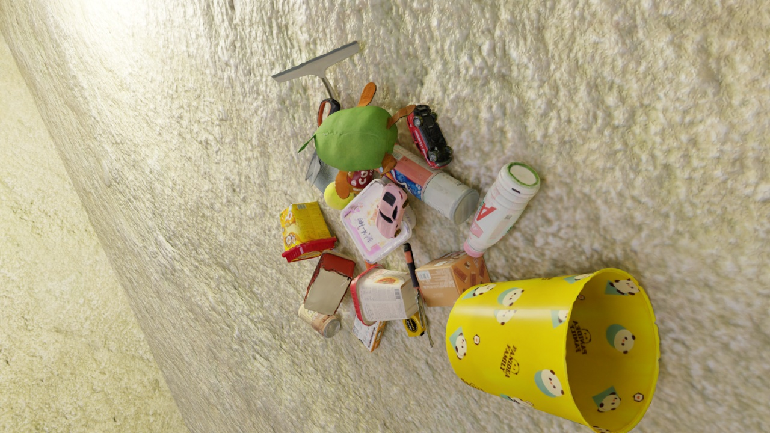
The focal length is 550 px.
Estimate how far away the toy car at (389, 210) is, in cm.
105.9
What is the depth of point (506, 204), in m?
0.906
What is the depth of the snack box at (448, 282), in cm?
103.6
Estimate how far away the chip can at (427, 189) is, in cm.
103.0
